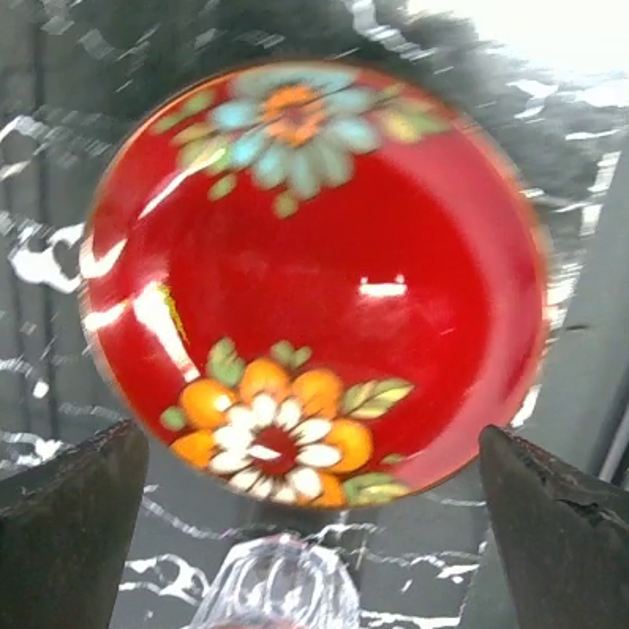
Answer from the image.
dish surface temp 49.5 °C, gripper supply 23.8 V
**Question:** Tell me if the red floral plate at (313,272) would slide into a 30 cm opening without touching the sides.
**Answer:** Yep.

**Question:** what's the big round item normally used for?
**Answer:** Serving or holding food

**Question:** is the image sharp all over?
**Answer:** No, partly blurred, especially toward the top

**Question:** Find the depth of the red floral plate at (313,272). [cm] Round it. Just the number.
**Answer:** 21

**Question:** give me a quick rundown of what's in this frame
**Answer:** A shiny red plate or shallow bowl painted with flowers sits on a dark marbled surface between two dark gripper fingers, with a clear faceted object at the bottom edge.

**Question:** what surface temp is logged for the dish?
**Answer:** The dish's surface temp is logged as 49.5 °C.

